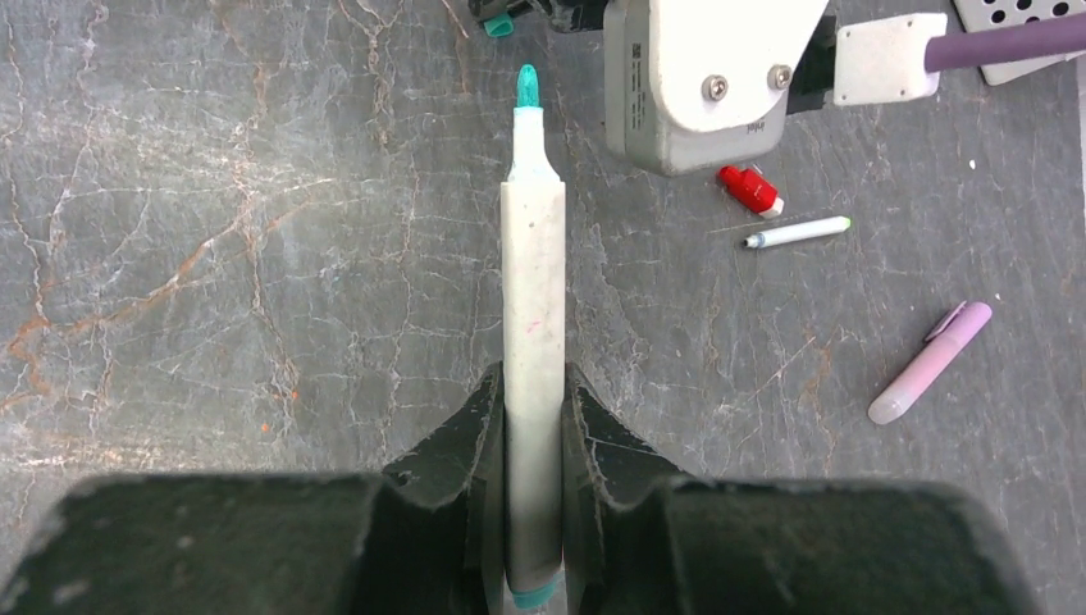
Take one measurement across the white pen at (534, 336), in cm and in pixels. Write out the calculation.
True size ≈ 1.2 cm
Edge pixels: (503, 336), (564, 336)
Size in pixels = 564 − 503 = 61 px
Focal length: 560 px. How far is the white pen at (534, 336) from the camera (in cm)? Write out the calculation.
Depth = focal length × true size ÷ size in pixels = 560 × 1.2 ÷ 61 = 11.0 cm
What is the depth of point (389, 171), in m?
0.234
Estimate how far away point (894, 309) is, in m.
0.351
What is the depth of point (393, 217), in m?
0.232
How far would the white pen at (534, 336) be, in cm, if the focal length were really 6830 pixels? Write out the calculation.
Depth = focal length × true size ÷ size in pixels = 6830 × 1.2 ÷ 61 = 134.4 cm
